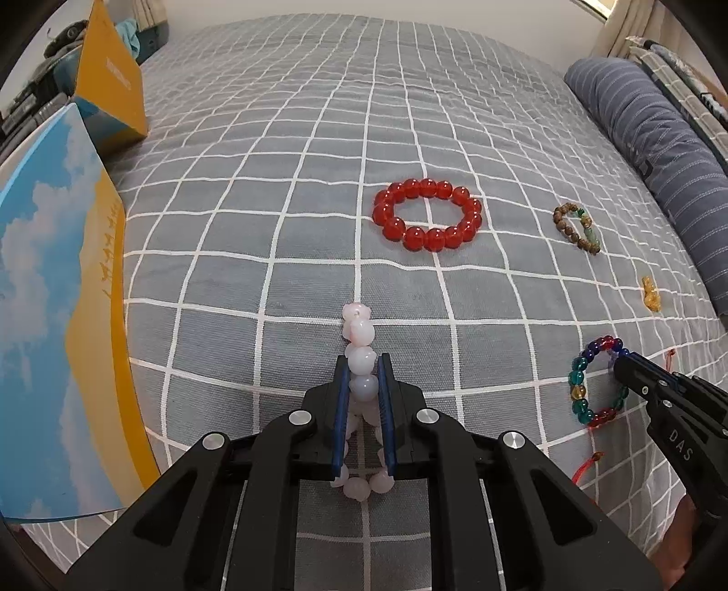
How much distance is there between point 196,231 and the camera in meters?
0.157

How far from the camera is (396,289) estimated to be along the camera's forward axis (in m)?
0.149

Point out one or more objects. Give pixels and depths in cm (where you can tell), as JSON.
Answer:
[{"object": "red bead bracelet", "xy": [428, 213]}, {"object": "grey checked bedsheet", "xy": [295, 190], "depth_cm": 18.2}, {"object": "yellow bead bracelet", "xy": [651, 295]}, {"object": "brown wooden bead bracelet", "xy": [575, 227]}, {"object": "striped blue pillow", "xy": [659, 149]}, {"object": "orange box", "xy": [111, 76]}]

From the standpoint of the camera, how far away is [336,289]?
146 millimetres

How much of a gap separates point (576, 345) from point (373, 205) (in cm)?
16.6

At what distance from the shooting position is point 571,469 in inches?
4.13

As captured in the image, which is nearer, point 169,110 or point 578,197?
point 578,197

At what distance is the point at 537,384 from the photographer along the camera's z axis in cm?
12.9

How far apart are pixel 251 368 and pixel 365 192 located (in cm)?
13.6

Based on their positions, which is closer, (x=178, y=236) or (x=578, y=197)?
(x=178, y=236)

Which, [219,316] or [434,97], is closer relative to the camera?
[219,316]

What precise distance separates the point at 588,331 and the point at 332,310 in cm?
17.4

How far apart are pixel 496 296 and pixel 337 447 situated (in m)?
0.127

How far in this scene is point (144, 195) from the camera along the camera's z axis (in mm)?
173

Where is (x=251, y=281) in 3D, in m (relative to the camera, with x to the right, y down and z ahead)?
(-0.060, -0.010, 0.144)

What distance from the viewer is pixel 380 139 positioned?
0.229m

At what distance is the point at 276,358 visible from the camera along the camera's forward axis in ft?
0.415

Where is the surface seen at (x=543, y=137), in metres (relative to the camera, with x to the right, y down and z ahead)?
(0.282, -0.251, 0.314)
